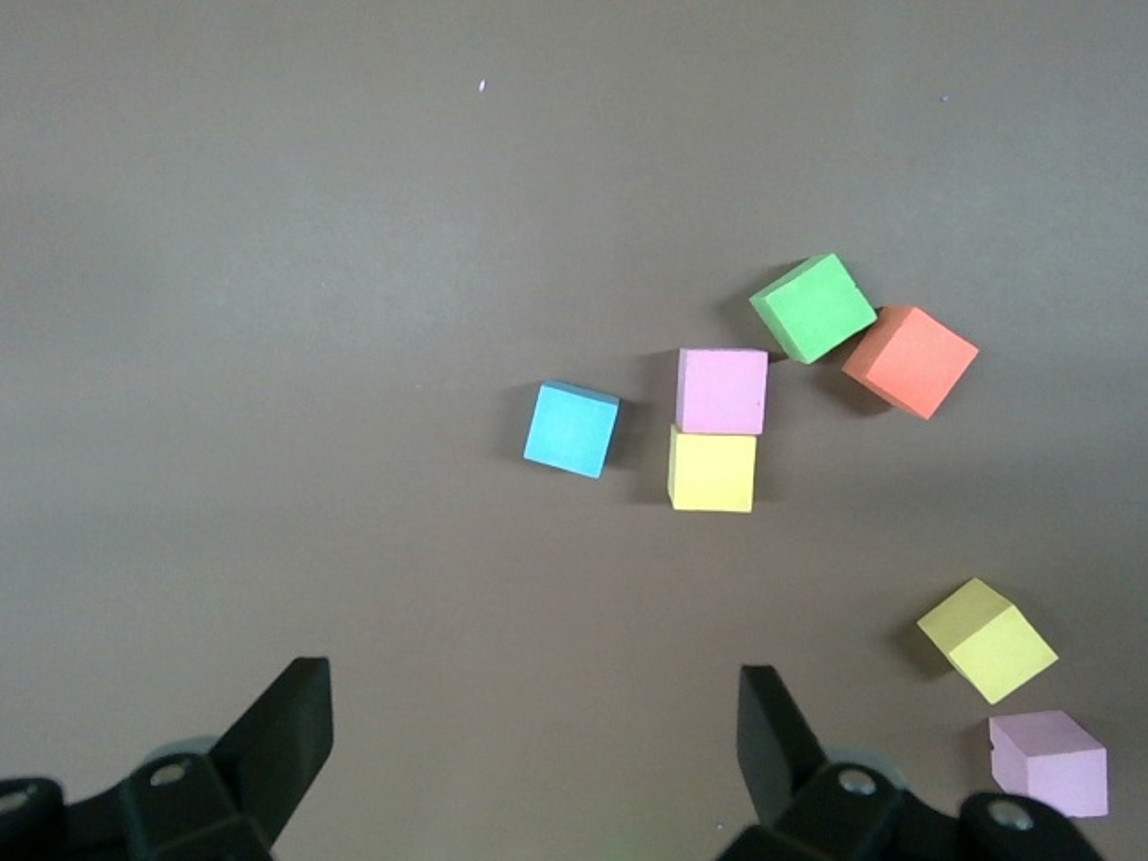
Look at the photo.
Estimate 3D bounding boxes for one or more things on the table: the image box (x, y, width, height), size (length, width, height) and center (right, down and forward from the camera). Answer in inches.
- orange cube: [843, 307, 136, 113]; [2.8, 2.6, 2.3]; [9.9, -2.2, 21.2] in
- yellow cube: [918, 579, 140, 124]; [2.8, 2.6, 2.3]; [13.3, 6.7, 22.4] in

